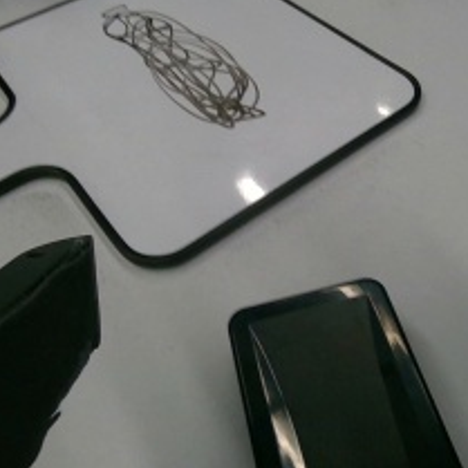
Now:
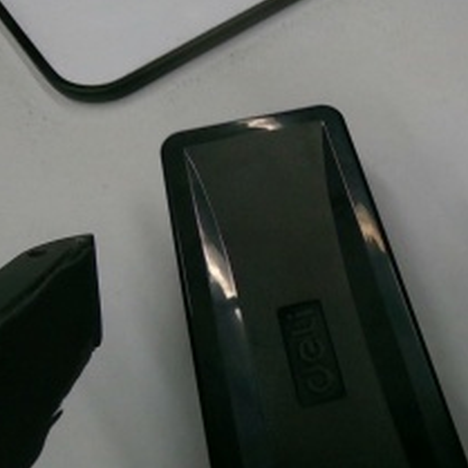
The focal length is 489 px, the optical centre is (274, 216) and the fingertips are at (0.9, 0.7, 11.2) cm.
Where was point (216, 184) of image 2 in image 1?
[278, 357]
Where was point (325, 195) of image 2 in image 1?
[377, 366]
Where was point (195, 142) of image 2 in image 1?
[258, 317]
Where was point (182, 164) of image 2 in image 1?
[248, 339]
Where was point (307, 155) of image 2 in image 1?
[357, 327]
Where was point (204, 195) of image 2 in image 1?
[269, 368]
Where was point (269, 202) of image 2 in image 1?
[327, 374]
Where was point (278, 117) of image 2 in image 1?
[328, 291]
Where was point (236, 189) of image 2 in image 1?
[297, 362]
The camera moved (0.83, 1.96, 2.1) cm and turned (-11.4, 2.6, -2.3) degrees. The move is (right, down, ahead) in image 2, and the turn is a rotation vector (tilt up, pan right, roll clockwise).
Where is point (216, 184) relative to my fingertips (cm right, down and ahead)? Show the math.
Same point in image 1: (278, 357)
Lens distortion: small
With the camera's turn undone = (278, 357) rotated by (11.4, -2.6, 2.3) degrees = (252, 256)
Disparity in y = 256 - 184 = 72 px
Pixels from centre = 256 - 216 = 40 px
Depth = (focal length · move down - pixels from centre · move ahead) / disparity = (489 · 1.96 - 40 · 2.1) / 72 = (958.44 - 84) / 72 = 874.44 / 72 = 12.1 cm
Right of the camera = (x - centre x) · depth / focal length = (216 - 274) · 12.1 / 489 = -1.4 cm
Down from the camera = (y - centre y) · depth / focal length = (184 - 216) · 12.1 / 489 = -0.8 cm
Offset = (right, down, depth) - fingertips = (-1.4, -0.8, 12.1) - (0.9, 0.7, 11.2) = (-2.3, -1.5, 0.9) cm
Between the fingers? maybe
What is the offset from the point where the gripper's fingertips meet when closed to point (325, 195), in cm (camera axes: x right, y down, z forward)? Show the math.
Same point in image 1: (377, 366)
Lens distortion: small
With the camera's turn undone = (377, 366) rotated by (11.4, -2.6, 2.3) degrees = (346, 267)
Disparity in y = 267 - 195 = 72 px
Pixels from centre = 267 - 216 = 51 px
Depth = (focal length · move down - pixels from centre · move ahead) / disparity = (489 · 1.96 - 51 · 2.1) / 72 = (958.44 - 107.1) / 72 = 851.34 / 72 = 11.8 cm
Right of the camera = (x - centre x) · depth / focal length = (325 - 274) · 11.8 / 489 = 1.2 cm
Down from the camera = (y - centre y) · depth / focal length = (195 - 216) · 11.8 / 489 = -0.5 cm
Offset = (right, down, depth) - fingertips = (1.2, -0.5, 11.8) - (0.9, 0.7, 11.2) = (0.3, -1.2, 0.6) cm
Between the fingers? maybe
